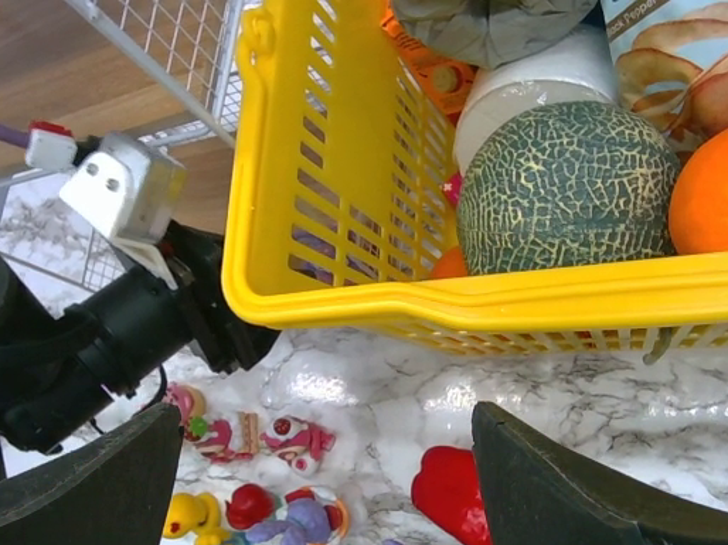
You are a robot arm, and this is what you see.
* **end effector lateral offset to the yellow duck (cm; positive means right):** -12.3
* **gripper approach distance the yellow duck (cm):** 11.3
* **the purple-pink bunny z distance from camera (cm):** 38.3
